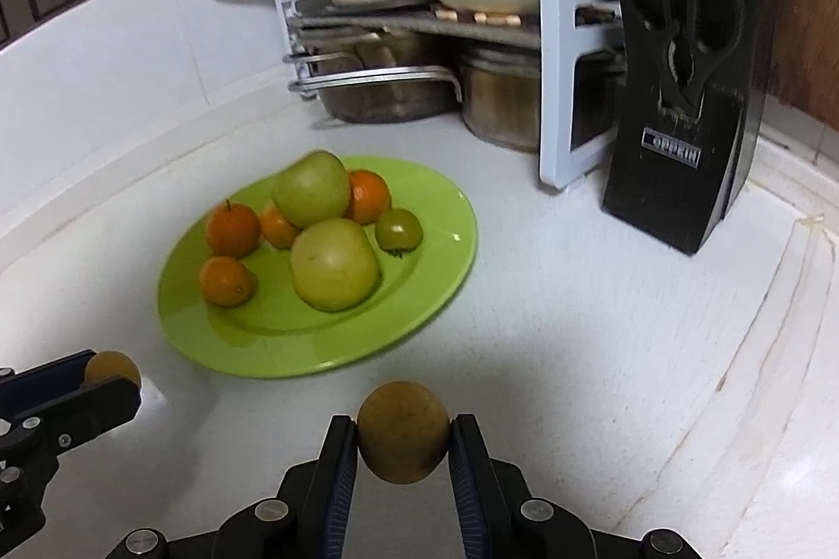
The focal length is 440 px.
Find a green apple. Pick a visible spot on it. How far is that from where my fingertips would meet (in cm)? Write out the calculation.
Where the fingertips would meet: at (406, 429), depth ≈ 12.9 cm
Green apple: at (311, 190), depth ≈ 25.3 cm
Forward = object depth - fingertip depth = 25.3 - 12.9 = 12.4 cm
Right of the fingertips ≈ -5.6 cm
Down from the fingertips ≈ -10.7 cm
Total distance = sqrt(forward^2 + right^2 + down^2) = sqrt(12.4^2 + (-5.6)^2 + (-10.7)^2) = 17.3 cm
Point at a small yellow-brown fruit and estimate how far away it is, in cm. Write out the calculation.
Location: (402, 422)
Opposite edges: (358, 432), (449, 432)
Apparent span = 449 - 358 = 91 px
Physical span ≈ 2.4 cm
Depth = focal length * physical span / apparent span = 440 * 2.4 / 91 = 11.6 cm
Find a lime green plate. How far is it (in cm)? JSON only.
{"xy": [263, 338], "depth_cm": 23.8}
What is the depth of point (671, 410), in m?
0.185
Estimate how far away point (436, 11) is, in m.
0.296
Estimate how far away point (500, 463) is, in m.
0.094
